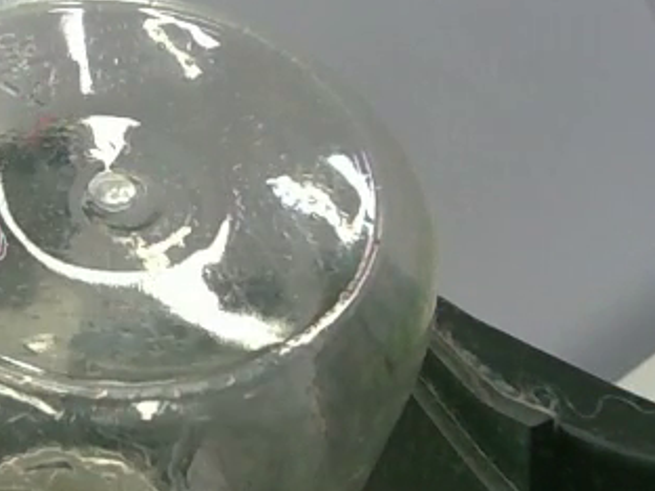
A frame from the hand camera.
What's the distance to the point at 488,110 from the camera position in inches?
Approximately 34.7 inches.
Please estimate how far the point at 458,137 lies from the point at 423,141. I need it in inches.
Approximately 1.4 inches.
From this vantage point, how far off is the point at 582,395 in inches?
Approximately 3.7 inches.
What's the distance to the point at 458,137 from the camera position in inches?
Approximately 34.3 inches.
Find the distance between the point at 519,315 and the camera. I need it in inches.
Approximately 36.1 inches.
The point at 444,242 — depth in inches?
Approximately 34.5 inches.
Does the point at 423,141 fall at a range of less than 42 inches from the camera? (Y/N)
Y.
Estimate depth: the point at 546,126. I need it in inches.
Approximately 35.9 inches.
